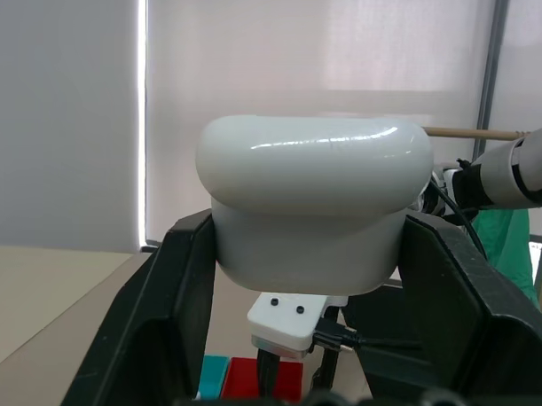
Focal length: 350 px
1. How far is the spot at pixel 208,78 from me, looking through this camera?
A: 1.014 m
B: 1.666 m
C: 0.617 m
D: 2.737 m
A
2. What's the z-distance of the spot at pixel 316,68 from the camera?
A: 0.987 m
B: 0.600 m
A
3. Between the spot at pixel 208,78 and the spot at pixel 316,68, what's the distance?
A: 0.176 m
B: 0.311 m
B
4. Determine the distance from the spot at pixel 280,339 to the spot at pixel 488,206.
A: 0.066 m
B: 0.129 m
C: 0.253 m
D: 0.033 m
C
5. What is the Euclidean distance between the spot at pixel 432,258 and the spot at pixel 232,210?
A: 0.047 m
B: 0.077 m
A
